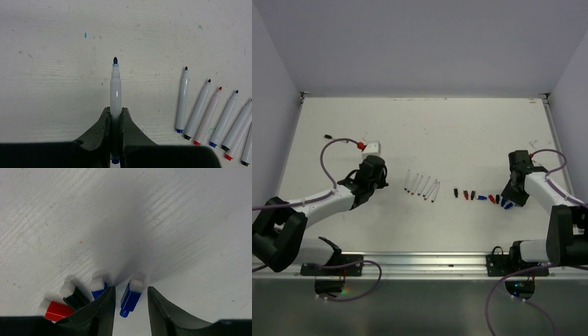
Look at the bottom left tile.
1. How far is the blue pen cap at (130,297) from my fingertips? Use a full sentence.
From the fingertips, the distance to the blue pen cap at (130,297) comes to 12 mm.
